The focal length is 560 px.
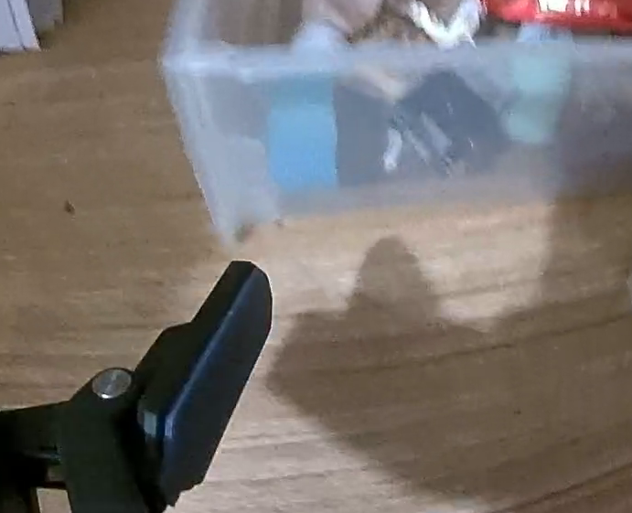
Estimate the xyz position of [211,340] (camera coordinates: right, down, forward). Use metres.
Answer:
(-0.018, 0.015, 0.095)

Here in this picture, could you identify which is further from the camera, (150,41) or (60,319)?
(150,41)

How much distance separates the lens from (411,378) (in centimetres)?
15.8

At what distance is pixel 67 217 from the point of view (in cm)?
18.6

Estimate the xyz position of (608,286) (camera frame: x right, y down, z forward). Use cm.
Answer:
(9.3, 1.3, 16.6)

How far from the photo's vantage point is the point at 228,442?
0.151 metres

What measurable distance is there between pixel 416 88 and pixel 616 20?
10.2 cm

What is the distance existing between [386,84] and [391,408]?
0.088 m

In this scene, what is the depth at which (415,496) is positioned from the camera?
14.2cm

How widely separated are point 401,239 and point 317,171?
0.132 ft

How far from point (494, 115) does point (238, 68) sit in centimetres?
6.7

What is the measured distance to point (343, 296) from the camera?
17.1cm

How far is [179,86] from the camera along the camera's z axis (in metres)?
0.116

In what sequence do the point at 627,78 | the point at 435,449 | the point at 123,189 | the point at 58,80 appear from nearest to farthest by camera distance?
the point at 627,78 → the point at 435,449 → the point at 123,189 → the point at 58,80

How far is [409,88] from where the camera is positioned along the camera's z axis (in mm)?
123

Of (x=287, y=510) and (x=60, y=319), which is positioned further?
(x=60, y=319)

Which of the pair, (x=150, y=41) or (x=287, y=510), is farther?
(x=150, y=41)

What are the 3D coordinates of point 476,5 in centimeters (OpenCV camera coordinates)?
(6.4, -10.2, 20.5)

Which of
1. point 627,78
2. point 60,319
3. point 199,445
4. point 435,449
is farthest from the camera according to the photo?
point 60,319

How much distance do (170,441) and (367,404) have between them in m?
0.086

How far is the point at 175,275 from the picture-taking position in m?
0.176

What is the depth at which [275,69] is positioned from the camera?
11.4cm
